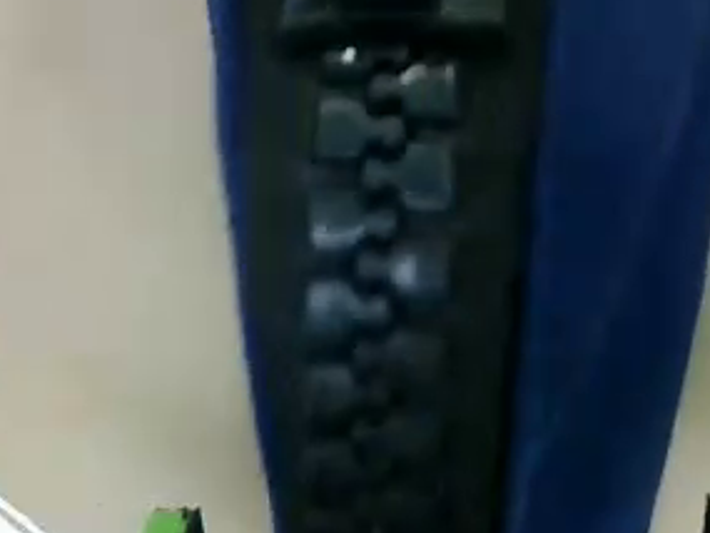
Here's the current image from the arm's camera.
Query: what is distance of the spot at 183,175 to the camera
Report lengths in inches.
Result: 6.9
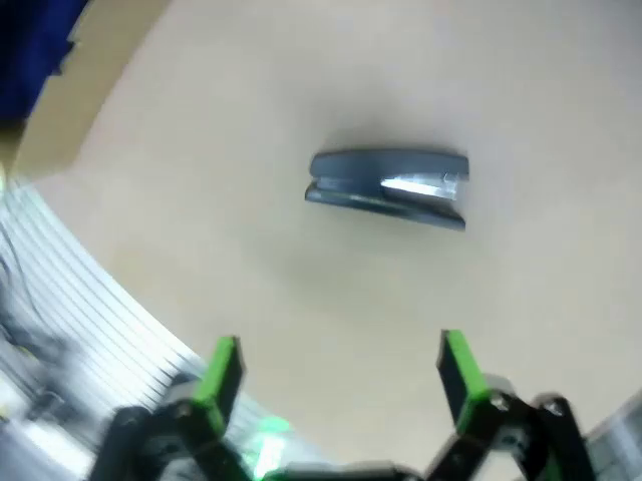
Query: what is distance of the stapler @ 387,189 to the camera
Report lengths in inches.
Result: 9.9
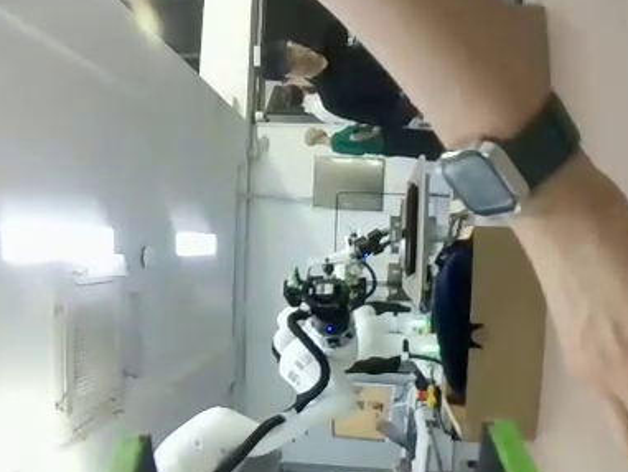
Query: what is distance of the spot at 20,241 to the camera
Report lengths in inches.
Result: 89.3
